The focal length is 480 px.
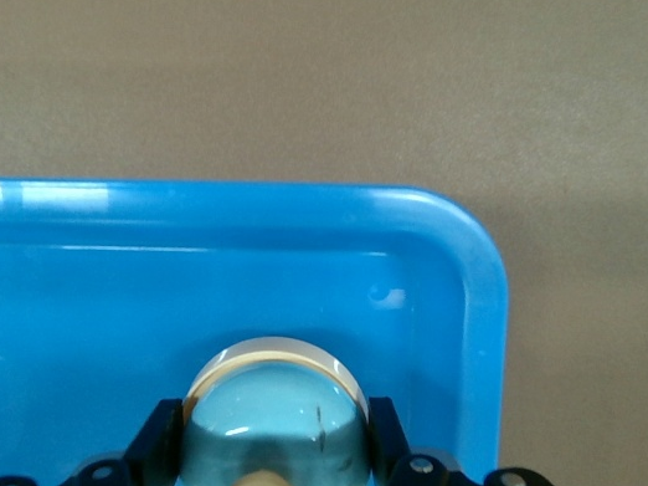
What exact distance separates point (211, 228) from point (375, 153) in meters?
0.068

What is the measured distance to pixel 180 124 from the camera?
0.176 meters

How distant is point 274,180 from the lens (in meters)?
0.179

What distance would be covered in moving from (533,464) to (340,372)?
100 millimetres

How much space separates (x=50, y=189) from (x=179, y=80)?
6.2cm

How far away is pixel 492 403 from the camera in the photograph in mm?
157

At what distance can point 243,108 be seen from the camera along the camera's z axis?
176mm

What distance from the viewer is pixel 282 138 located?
0.583 feet

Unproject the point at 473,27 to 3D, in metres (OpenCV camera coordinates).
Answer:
(0.054, -0.078, 0.176)

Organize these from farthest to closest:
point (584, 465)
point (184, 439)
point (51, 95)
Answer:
point (584, 465)
point (51, 95)
point (184, 439)

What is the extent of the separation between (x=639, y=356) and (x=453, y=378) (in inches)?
3.37

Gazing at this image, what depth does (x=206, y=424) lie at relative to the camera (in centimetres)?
13.7

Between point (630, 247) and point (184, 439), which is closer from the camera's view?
point (184, 439)

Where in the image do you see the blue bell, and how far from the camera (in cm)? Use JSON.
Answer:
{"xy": [276, 435], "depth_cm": 13.1}

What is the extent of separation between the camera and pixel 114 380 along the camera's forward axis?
0.182m

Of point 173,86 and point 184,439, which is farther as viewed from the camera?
point 173,86

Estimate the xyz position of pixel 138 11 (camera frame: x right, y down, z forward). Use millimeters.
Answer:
(-68, -84, 171)

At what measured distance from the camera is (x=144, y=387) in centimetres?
18.3
